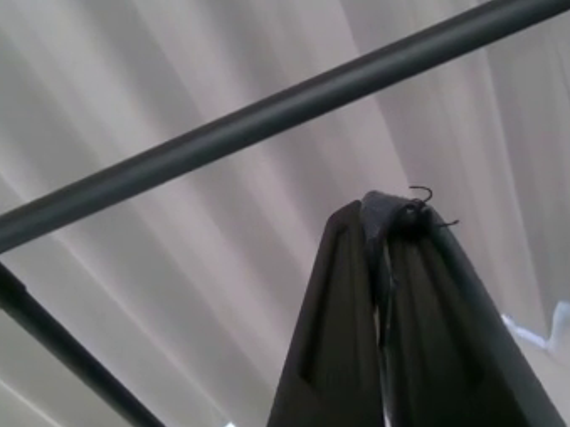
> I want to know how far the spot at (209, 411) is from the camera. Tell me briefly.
The camera is 1.450 m from the spot at (209, 411).
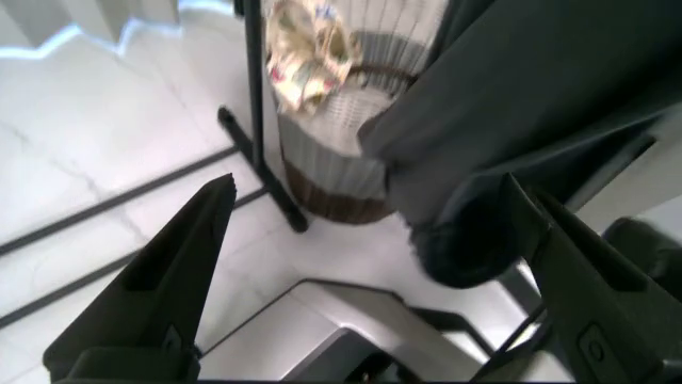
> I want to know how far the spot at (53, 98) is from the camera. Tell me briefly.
The camera is 0.868 m from the spot at (53, 98).
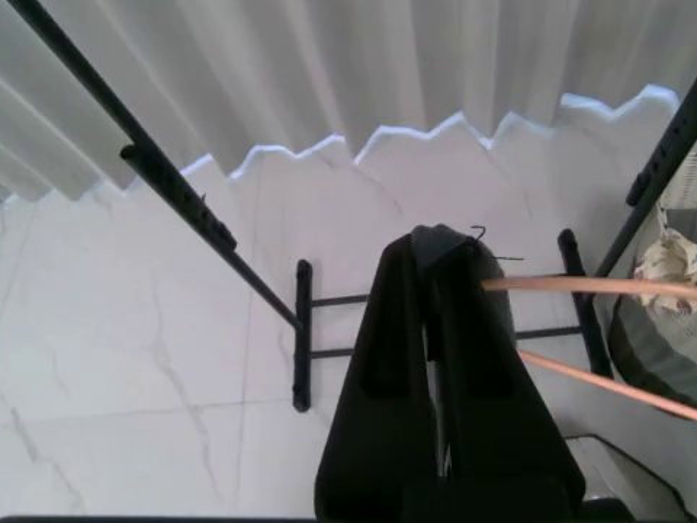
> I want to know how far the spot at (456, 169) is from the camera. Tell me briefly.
The camera is 1.377 m from the spot at (456, 169).
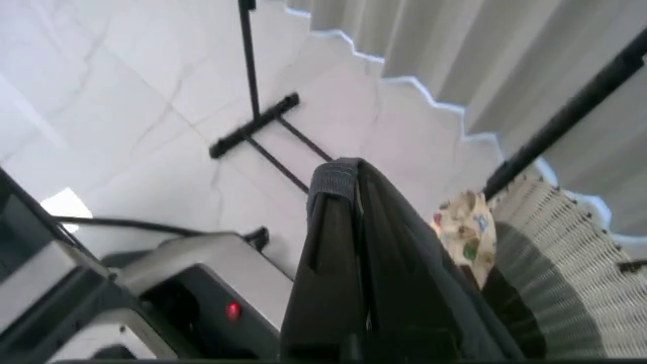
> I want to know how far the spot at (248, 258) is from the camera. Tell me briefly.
The camera is 0.687 m from the spot at (248, 258).
